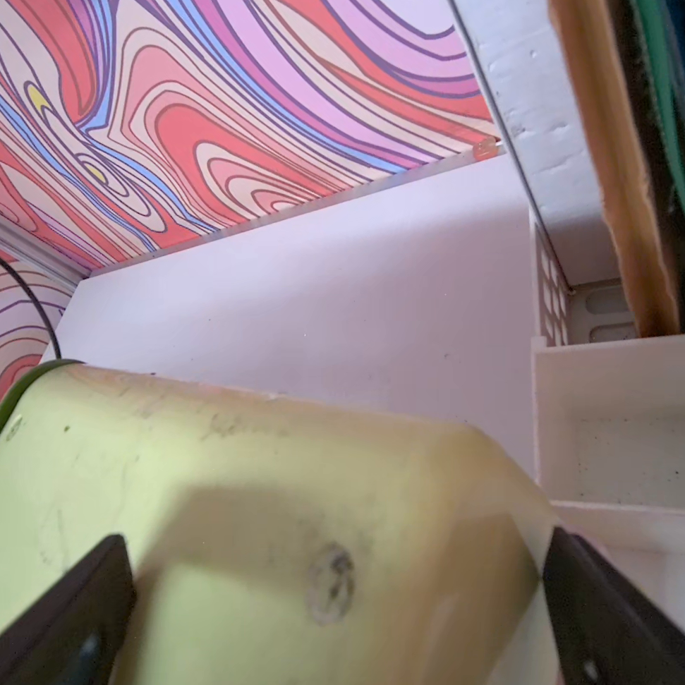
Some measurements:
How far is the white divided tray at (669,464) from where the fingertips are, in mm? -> 216
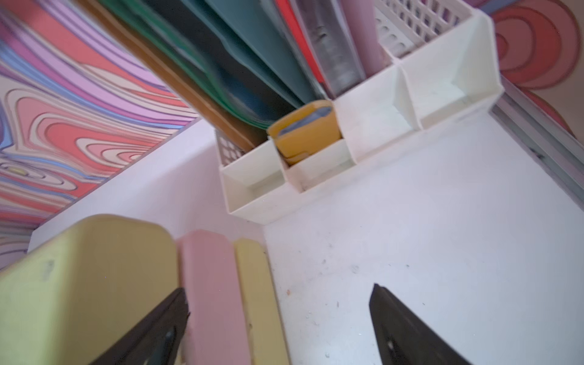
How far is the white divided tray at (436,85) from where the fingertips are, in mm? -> 321
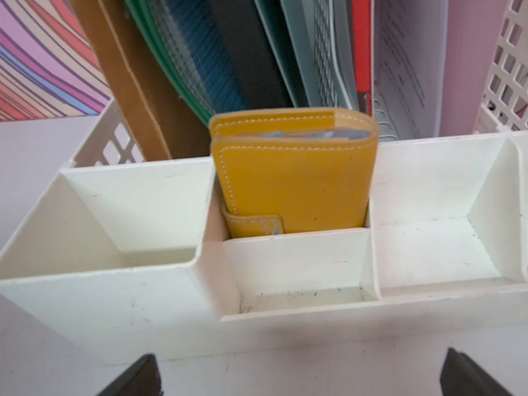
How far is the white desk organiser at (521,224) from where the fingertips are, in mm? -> 150
